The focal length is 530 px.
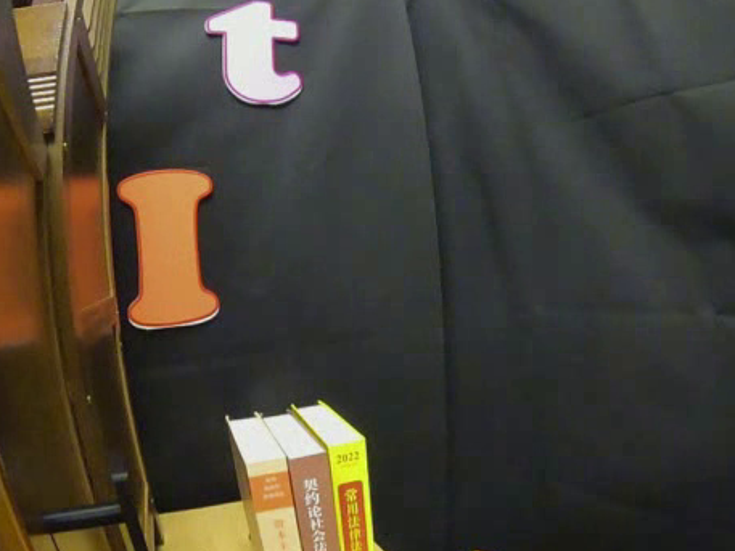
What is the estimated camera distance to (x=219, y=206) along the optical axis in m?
0.683

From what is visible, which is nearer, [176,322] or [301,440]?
[301,440]

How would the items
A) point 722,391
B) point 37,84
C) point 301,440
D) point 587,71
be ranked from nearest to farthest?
point 37,84 < point 301,440 < point 722,391 < point 587,71

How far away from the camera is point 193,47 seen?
682 millimetres

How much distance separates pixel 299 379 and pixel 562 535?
45.9 centimetres

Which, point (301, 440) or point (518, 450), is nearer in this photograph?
point (301, 440)

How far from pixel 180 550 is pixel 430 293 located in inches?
21.29

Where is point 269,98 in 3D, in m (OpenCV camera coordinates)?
(-0.141, -0.304, 0.725)

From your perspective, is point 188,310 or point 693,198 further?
point 188,310

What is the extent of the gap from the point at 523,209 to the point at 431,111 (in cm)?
27.4

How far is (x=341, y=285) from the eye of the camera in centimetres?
74.0

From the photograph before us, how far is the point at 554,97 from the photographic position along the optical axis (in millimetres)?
665

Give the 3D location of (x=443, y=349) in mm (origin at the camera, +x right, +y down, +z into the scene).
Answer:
(121, 131, 801)

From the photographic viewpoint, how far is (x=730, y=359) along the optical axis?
1.504ft

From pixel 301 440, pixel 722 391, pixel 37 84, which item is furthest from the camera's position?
pixel 722 391

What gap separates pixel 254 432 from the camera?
0.351 metres

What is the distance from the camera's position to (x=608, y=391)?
0.582m

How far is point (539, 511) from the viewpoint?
642 mm

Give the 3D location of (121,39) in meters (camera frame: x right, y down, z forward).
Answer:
(-0.357, -0.417, 0.641)

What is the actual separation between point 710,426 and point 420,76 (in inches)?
29.56

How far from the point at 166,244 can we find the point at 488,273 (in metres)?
0.461

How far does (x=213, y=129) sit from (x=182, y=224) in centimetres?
16.4

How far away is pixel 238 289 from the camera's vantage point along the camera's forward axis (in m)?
0.684
